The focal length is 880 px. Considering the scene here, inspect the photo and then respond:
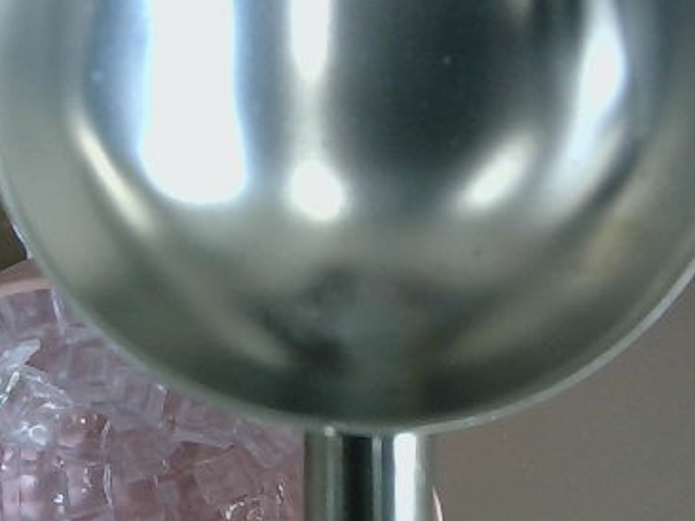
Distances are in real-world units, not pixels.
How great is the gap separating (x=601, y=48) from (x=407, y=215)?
1.31 inches

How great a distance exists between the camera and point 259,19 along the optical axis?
12.8 cm

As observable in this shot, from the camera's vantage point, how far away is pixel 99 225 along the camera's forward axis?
0.115 m

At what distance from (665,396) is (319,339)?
11.03 inches

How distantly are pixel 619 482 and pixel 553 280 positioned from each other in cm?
29.5

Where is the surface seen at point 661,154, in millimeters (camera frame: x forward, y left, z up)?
(117, -40, 13)

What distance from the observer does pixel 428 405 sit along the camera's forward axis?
10.8 cm

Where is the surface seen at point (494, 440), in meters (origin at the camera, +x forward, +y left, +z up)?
(0.375, -0.063, -0.077)

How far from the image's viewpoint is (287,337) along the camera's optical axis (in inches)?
4.47

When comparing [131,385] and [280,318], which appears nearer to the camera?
[280,318]

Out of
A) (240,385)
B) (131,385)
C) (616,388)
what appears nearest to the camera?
(240,385)

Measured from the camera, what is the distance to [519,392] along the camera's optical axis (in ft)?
0.363

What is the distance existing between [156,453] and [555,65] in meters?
0.278

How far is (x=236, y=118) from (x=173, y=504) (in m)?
0.274

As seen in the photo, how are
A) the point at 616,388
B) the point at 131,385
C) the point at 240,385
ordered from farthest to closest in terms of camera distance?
the point at 616,388 → the point at 131,385 → the point at 240,385

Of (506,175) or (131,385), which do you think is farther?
(131,385)

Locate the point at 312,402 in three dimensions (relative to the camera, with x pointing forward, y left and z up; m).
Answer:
(0.107, 0.004, -0.017)

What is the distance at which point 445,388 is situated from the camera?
0.110 meters

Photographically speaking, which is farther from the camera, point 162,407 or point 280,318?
point 162,407

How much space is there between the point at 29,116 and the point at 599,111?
75mm

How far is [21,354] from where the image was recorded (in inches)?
11.07

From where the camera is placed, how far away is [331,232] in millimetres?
119

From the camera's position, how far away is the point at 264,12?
12.8cm
